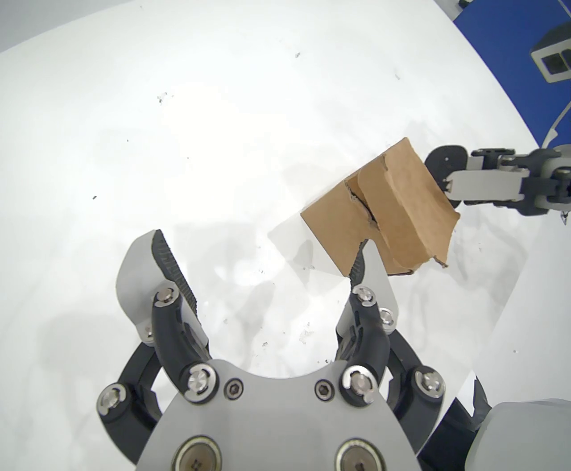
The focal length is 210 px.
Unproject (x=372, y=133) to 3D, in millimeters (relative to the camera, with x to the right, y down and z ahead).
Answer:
(121, -137, 267)

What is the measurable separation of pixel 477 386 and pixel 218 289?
1.032 m

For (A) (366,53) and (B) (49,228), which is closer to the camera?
(B) (49,228)

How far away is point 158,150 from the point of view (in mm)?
190

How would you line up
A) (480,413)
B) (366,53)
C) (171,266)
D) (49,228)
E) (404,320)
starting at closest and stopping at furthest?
(171,266) → (49,228) → (404,320) → (366,53) → (480,413)

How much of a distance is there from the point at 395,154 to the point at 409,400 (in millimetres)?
149

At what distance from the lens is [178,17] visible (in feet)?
0.719

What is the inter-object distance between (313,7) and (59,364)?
49.2cm

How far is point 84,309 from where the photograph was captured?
0.506ft

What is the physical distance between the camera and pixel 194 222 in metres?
0.188

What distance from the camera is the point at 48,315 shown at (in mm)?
147

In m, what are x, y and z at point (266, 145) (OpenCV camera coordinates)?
(-0.012, -0.099, 0.222)

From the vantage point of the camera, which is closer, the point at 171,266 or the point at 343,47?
the point at 171,266

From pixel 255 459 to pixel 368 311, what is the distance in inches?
2.28

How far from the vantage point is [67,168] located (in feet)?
0.547

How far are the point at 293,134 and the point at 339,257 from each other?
142 millimetres

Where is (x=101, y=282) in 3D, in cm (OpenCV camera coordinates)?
(-13.8, 3.2, 16.1)

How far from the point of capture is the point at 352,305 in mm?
85

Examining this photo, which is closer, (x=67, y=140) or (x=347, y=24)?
(x=67, y=140)

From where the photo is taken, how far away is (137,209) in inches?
6.97

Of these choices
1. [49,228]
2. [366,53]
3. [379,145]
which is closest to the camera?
[49,228]

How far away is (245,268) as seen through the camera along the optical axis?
194 millimetres

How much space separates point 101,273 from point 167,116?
5.98 inches
